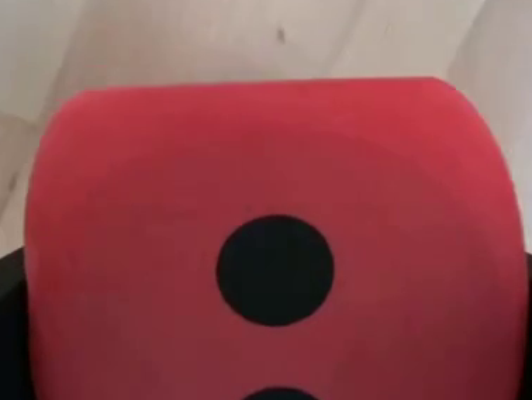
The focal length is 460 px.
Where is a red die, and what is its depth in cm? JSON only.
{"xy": [277, 262], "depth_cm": 6.9}
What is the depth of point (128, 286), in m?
0.07
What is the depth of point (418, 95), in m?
0.07
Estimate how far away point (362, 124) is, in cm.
7.0
